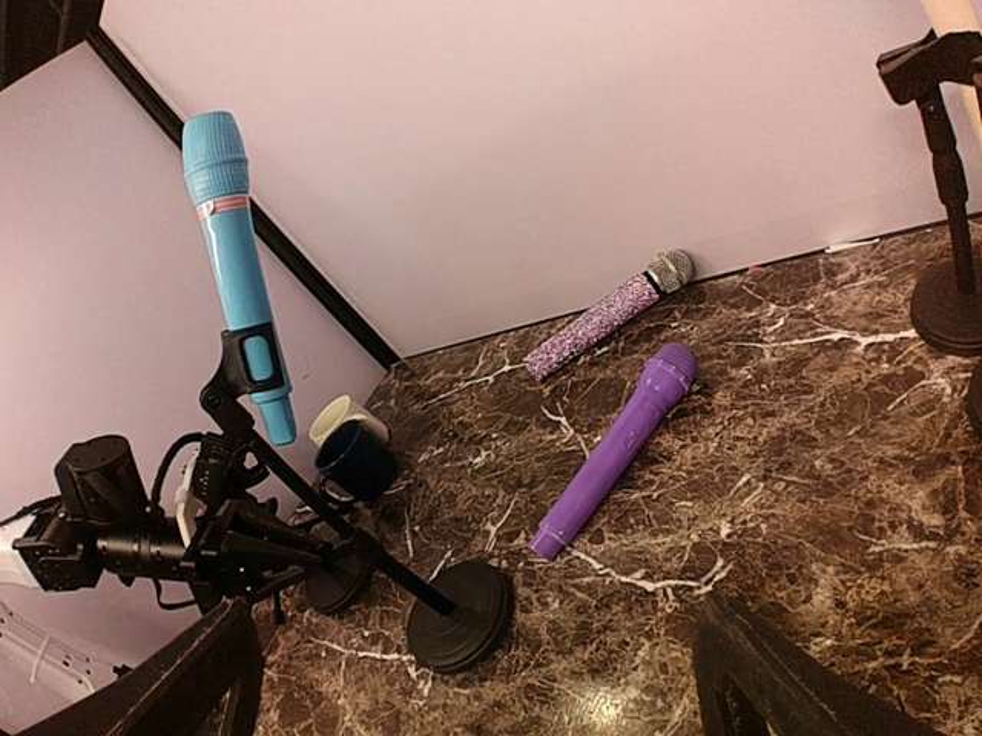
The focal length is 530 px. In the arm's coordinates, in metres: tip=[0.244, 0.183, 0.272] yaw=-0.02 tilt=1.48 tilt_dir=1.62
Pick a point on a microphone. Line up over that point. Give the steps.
Microphone: pixel (669, 371)
Where the gripper would land: below the picture
Error right in the picture ≈ 0.054 m
Error up in the picture ≈ 0.332 m
Picture right, in the arm's axes = (cos(yaw), sin(yaw)) = (cos(-0.02), sin(-0.02)) = (1.000, -0.020)
Picture up, in the arm's axes = (-sin(yaw), cos(yaw)) = (0.020, 1.000)
Move = error right × picture right + error up × picture up = 0.054 × (1.000, -0.020) + 0.332 × (0.020, 1.000) = (0.061, 0.331) m
Target = tip + move = (0.244, 0.183) + (0.061, 0.331) = (0.305, 0.514) m
Length of the move = √(0.061² + 0.331²) = 0.337 m
Lined up already (within 0.02 m)? 0.337 ≥ 0.02, so no
